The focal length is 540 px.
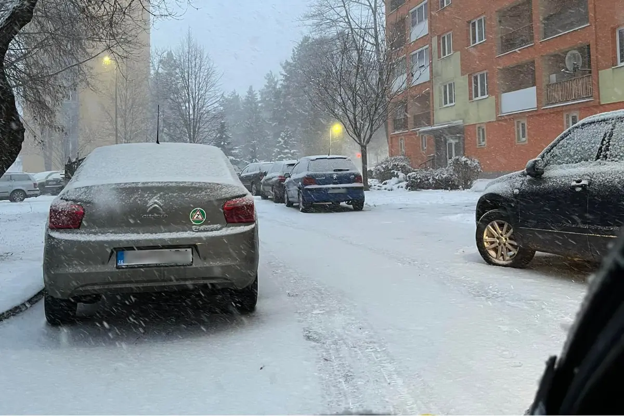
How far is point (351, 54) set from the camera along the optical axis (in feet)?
84.2

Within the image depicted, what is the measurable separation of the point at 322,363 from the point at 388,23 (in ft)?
136

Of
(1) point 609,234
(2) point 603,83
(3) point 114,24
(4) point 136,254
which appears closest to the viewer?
(4) point 136,254

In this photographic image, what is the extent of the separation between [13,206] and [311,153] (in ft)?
171

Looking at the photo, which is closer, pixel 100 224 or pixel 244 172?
pixel 100 224

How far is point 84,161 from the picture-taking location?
16.9ft

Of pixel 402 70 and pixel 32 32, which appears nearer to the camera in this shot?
pixel 32 32

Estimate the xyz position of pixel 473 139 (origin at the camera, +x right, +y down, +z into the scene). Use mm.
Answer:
(9499, -4054, 31609)

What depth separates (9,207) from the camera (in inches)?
882

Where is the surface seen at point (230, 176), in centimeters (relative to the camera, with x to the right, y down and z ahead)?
(-74, -29, 490)

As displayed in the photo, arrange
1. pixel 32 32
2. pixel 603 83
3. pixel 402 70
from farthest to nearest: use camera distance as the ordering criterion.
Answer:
pixel 402 70 → pixel 603 83 → pixel 32 32

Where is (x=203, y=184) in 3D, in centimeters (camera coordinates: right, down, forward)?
(-89, -19, 441)

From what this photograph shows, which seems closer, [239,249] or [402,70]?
[239,249]

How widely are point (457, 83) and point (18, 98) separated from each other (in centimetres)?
2635

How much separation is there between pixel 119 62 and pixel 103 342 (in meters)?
14.2

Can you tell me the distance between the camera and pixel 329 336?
419cm

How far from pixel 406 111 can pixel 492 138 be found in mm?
10737

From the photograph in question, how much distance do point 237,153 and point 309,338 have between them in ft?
250

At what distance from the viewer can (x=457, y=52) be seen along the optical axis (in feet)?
108

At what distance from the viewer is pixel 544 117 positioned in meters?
26.5

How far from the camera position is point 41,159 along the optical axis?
61.9 metres

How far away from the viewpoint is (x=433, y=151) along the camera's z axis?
1441 inches

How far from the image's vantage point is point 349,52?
2562cm
